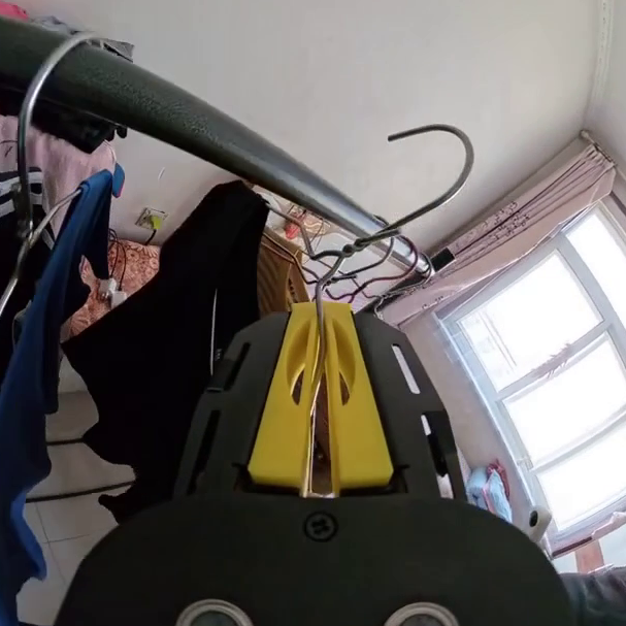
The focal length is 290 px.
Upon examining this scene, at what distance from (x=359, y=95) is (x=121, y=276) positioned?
1.461 m

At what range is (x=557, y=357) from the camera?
98.69 inches

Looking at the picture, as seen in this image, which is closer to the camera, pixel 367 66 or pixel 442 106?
pixel 367 66

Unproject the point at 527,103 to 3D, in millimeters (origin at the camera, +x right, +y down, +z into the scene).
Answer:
(1645, -1571, 1487)

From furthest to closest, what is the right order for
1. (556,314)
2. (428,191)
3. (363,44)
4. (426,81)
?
(556,314), (428,191), (426,81), (363,44)

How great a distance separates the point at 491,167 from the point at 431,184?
0.722 metres

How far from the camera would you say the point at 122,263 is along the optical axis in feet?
4.008

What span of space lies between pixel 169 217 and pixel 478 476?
344.2 cm

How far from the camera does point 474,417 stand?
277.9cm

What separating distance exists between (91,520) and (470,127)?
3304mm

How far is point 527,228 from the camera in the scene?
2403 mm

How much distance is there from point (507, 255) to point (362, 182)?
1829mm

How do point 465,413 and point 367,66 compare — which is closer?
point 367,66

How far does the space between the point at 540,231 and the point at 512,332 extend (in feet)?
3.799

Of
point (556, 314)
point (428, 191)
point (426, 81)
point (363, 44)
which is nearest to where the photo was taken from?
point (363, 44)

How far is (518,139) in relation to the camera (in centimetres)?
184.0

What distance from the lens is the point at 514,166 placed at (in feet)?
7.108

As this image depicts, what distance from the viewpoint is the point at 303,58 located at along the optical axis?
3.122ft

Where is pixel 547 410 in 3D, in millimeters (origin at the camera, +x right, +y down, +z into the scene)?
(2646, 1131, 2555)

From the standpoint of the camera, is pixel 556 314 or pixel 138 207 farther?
pixel 556 314

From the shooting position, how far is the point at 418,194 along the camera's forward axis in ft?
6.799

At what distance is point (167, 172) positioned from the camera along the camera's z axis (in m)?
1.234

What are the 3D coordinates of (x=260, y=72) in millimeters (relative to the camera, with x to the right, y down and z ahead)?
(-221, -1007, 959)
